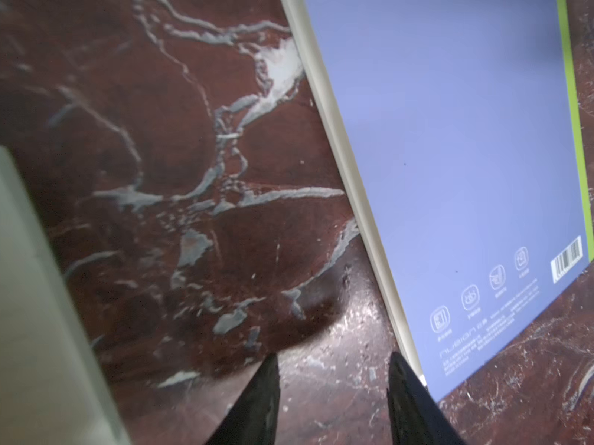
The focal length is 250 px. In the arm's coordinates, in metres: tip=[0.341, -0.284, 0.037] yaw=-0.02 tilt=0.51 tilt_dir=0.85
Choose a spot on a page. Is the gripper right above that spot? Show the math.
Page: at (45, 401)
Spot straight below the gripper: (317, 334)
Gap right in the image ≈ -0.095 m
Gap up in the image ≈ -0.005 m
Image right, in the arm's axes = (cos(yaw), sin(yaw)) = (cos(-0.02), sin(-0.02)) = (1.000, -0.020)
Image up, in the arm's axes = (-sin(yaw), cos(yaw)) = (0.020, 1.000)
Move = gap right × image right + gap up × image up = -0.095 × (1.000, -0.020) + (-0.005) × (0.020, 1.000) = (-0.095, -0.003) m
Goal = tip + move = (0.341, -0.284) + (-0.095, -0.003) = (0.246, -0.287) m
Length of the move = √((-0.095)² + (-0.003)²) = 0.095 m
Lined up (within 0.02 m)? 0.095 ≥ 0.02, so no
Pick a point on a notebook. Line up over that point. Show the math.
Notebook: at (443, 88)
Spot straight below the gripper: (317, 334)
Gap right in the image ≈ 0.062 m
Gap up in the image ≈ 0.107 m
Image right, in the arm's axes = (cos(yaw), sin(yaw)) = (cos(-0.02), sin(-0.02)) = (1.000, -0.020)
Image up, in the arm's axes = (-sin(yaw), cos(yaw)) = (0.020, 1.000)
Move = gap right × image right + gap up × image up = 0.062 × (1.000, -0.020) + 0.107 × (0.020, 1.000) = (0.064, 0.106) m
Goal = tip + move = (0.341, -0.284) + (0.064, 0.106) = (0.405, -0.178) m
Length of the move = √(0.064² + 0.106²) = 0.124 m
Lined up already (within 0.02 m)? 0.124 ≥ 0.02, so no
